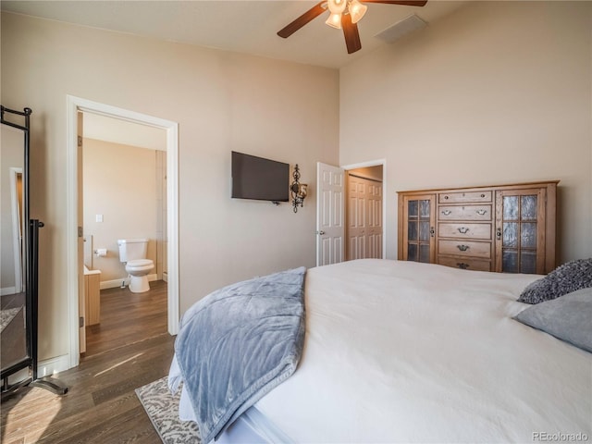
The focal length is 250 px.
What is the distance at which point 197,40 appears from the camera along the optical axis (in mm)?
2434

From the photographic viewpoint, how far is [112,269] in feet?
13.1

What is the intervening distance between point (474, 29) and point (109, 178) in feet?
17.5

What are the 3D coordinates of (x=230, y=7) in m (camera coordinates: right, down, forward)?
(-0.55, -1.80, 2.11)

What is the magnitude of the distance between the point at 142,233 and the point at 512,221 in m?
5.07

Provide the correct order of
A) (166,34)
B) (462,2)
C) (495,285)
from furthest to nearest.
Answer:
1. (462,2)
2. (166,34)
3. (495,285)

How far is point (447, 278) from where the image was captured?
154 cm

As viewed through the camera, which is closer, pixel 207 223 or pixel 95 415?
pixel 95 415

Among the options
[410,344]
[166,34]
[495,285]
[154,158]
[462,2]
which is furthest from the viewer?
[154,158]

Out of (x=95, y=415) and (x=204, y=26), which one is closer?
(x=95, y=415)

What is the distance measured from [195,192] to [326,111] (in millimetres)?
2467

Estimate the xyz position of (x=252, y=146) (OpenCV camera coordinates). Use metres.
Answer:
(-0.53, -0.91, 3.01)

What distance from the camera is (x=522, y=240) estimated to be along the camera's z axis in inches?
91.0

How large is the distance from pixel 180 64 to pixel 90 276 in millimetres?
2291

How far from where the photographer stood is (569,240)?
234 centimetres

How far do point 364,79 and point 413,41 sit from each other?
0.73 m

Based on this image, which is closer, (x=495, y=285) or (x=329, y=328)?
(x=329, y=328)

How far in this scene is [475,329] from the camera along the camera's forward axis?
0.83m

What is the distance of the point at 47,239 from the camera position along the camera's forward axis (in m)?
1.79

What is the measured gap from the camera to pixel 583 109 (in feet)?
7.52

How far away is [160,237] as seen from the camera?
4512 mm

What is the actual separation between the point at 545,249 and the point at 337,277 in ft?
6.55

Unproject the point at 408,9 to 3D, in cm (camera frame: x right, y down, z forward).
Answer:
(121, -229, 271)
